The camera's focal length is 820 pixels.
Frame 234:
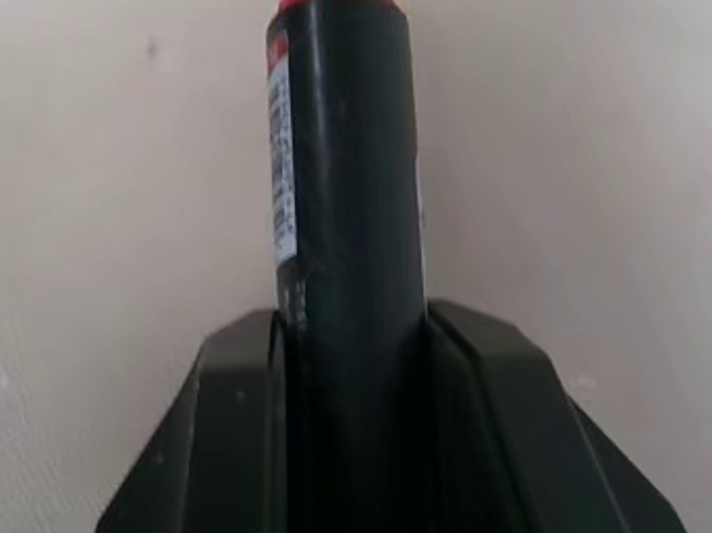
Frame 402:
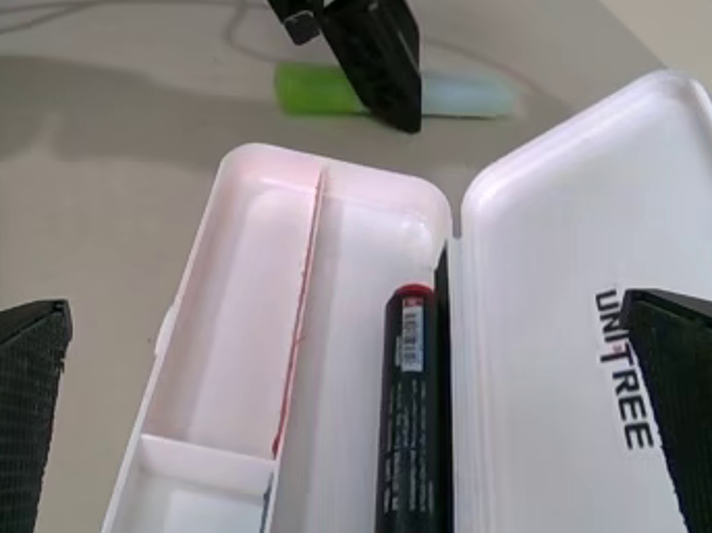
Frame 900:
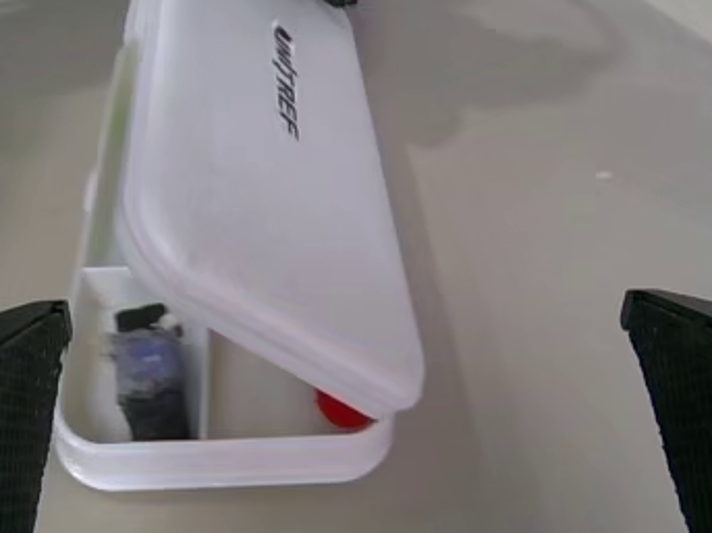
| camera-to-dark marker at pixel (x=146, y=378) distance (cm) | 21 |
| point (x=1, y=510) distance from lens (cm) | 7 |
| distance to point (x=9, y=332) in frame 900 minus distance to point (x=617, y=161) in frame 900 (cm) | -24 |
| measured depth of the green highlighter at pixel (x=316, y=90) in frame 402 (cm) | 38 |
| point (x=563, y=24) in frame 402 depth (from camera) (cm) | 51 |
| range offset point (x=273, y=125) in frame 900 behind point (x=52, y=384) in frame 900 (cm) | 13 |
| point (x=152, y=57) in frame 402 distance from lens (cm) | 39 |
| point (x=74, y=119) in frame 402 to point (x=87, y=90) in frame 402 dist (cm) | 2 |
